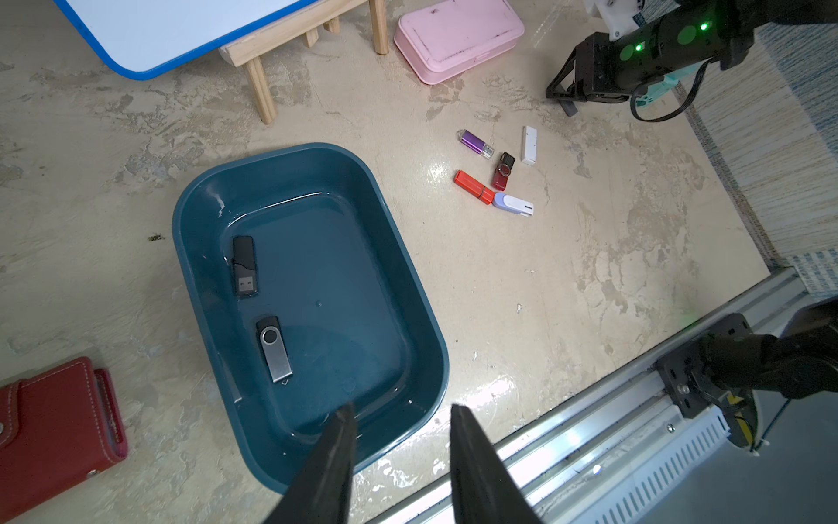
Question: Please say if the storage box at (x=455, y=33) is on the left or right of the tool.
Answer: Right.

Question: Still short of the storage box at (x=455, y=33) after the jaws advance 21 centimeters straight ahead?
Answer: Yes.

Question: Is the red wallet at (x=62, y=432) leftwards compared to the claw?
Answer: Yes.

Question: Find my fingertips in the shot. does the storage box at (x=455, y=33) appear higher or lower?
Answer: Higher.

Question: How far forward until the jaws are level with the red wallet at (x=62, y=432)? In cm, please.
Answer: Approximately 6.9 centimeters.

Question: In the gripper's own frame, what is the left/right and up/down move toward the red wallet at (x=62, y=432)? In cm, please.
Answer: 24.3 centimeters to the left; 11.0 centimeters down.

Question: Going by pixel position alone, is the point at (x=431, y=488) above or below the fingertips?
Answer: Below.

